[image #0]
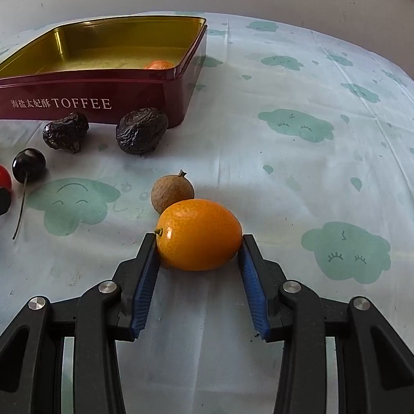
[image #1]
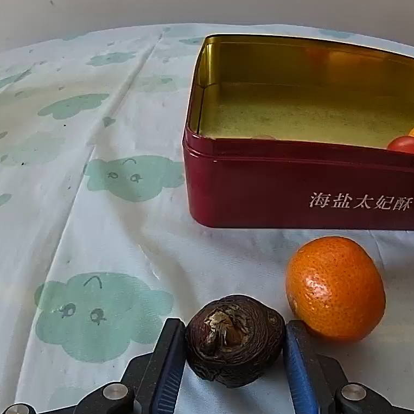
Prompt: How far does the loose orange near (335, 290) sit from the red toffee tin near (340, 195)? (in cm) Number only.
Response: 6

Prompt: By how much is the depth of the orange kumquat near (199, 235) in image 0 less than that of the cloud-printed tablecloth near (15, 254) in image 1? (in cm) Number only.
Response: 5

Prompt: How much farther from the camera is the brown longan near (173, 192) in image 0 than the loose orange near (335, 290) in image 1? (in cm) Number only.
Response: 2

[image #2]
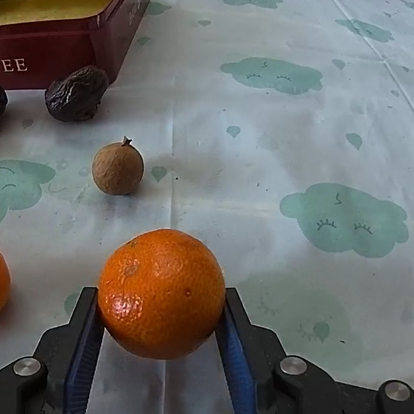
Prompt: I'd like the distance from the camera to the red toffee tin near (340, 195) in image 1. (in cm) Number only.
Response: 15

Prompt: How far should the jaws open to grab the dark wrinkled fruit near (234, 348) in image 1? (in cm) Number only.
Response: 3

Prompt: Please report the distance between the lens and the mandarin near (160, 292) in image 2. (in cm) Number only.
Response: 10

